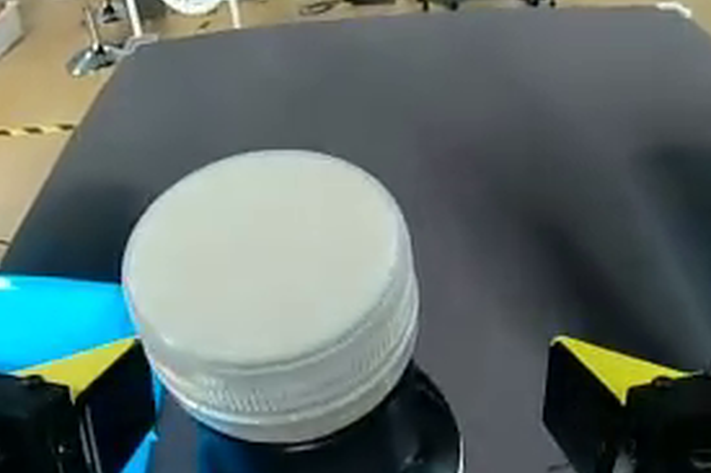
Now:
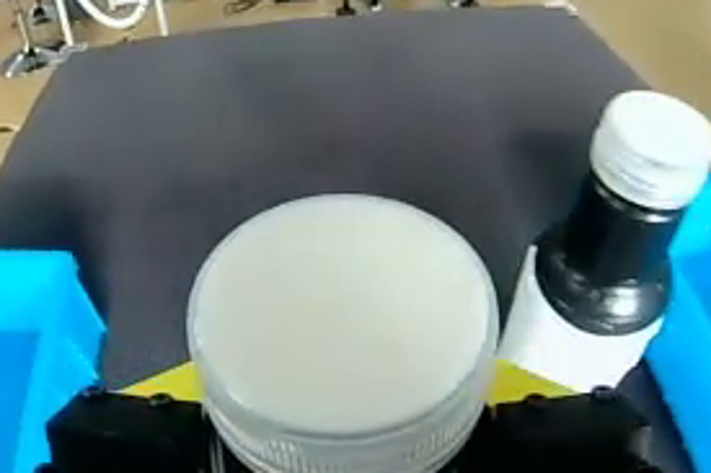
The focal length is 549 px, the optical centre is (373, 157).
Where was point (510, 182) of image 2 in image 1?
[646, 202]
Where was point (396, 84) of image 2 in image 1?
[508, 84]
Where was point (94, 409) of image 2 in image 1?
on the gripper
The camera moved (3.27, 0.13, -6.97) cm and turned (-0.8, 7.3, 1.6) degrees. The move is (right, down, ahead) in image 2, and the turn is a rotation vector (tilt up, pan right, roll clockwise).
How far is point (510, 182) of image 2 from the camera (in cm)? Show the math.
Match in image 1: (646, 202)
Lens distortion: too large to triangulate
Depth by eye: about 43.8 cm
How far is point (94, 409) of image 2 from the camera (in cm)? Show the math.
Match in image 1: it moves with the camera, so can't triangulate
Depth by eye: about 7.7 cm
